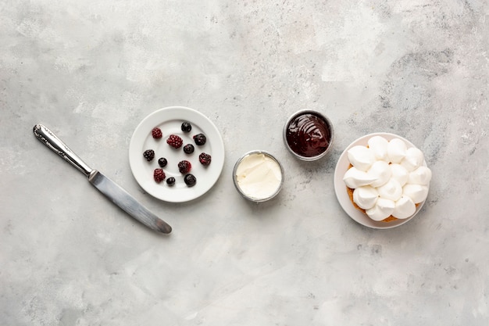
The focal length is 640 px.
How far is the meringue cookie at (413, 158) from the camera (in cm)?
82.8
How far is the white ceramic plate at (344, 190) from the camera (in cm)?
88.0
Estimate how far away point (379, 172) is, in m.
0.817
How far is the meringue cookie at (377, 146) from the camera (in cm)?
83.7
